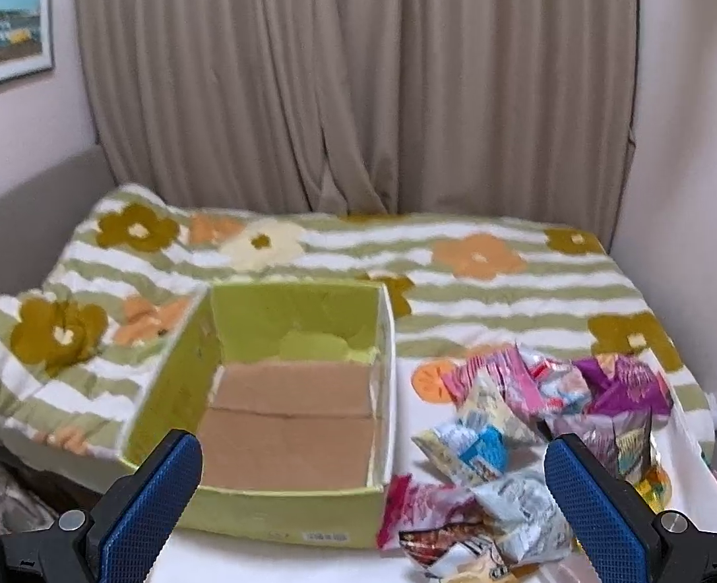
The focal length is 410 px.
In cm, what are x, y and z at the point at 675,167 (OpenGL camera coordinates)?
(99.4, 41.8, -95.8)

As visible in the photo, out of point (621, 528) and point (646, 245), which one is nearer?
point (621, 528)

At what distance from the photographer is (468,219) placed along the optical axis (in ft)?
4.60

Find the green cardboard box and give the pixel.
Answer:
(270,430)

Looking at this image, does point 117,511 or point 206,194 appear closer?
point 117,511

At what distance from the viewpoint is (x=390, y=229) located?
1.35 m

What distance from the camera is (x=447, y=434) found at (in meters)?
0.40

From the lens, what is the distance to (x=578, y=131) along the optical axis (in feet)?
4.25

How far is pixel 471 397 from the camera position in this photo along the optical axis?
442mm

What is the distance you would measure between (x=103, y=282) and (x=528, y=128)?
4.970ft

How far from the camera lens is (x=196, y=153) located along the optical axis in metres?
1.51

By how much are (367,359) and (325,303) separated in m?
0.10

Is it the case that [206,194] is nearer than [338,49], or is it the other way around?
[338,49]

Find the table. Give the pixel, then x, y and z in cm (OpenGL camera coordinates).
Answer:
[270,582], at (-9.0, -28.0, -31.5)

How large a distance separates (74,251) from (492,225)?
1410 mm

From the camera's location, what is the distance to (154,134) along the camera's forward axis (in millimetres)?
1422

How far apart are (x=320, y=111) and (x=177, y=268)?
0.73 meters

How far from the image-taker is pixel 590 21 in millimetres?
1035

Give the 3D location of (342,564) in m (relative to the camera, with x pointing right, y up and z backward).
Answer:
(-0.018, -0.266, -0.334)
